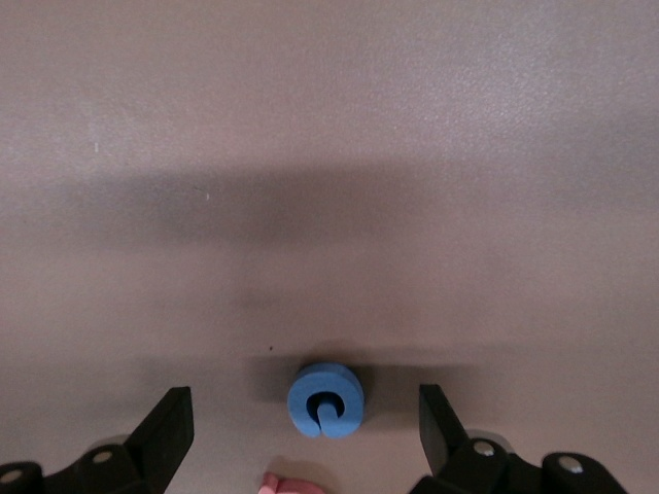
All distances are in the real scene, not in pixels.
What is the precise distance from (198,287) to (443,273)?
0.319ft

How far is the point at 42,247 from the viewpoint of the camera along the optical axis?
16.7cm

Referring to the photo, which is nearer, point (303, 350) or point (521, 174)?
point (521, 174)

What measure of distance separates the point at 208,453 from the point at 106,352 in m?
0.06

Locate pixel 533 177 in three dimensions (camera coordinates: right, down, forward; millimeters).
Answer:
(70, -25, 138)

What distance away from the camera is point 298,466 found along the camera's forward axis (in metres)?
0.18

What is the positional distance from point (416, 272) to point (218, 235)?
7.8 centimetres

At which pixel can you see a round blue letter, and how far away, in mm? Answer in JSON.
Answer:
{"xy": [325, 398], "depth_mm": 161}

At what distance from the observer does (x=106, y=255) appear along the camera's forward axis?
0.537ft

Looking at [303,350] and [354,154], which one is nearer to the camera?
[354,154]

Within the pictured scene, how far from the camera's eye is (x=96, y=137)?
153mm

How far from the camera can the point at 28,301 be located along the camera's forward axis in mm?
173

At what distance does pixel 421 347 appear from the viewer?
157 millimetres

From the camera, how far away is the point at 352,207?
5.81 inches

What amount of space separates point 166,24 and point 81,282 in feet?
0.36

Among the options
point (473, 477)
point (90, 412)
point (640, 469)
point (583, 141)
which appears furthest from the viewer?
point (90, 412)

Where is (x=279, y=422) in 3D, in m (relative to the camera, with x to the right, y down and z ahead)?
(-0.023, 0.075, 0.172)

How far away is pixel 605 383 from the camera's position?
0.497 feet
